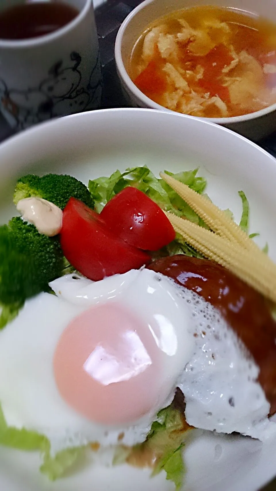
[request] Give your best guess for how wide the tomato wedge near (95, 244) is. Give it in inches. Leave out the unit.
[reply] 1.0
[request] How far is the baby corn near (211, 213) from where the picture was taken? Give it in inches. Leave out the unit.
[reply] 11.8
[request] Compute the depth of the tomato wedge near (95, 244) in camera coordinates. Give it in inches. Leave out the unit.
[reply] 11.3
